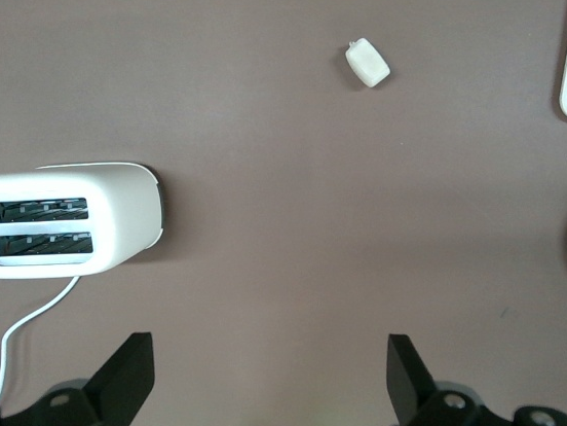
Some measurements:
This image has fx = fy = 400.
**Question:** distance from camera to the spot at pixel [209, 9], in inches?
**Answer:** 22.7 in

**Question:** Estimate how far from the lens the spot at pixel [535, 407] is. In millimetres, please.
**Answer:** 98 mm

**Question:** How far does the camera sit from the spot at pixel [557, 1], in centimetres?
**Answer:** 54.3 cm

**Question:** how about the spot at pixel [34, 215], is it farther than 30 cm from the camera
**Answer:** yep

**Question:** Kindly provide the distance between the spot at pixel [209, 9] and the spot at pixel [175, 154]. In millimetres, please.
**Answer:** 218 mm

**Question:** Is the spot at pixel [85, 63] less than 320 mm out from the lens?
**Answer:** nope

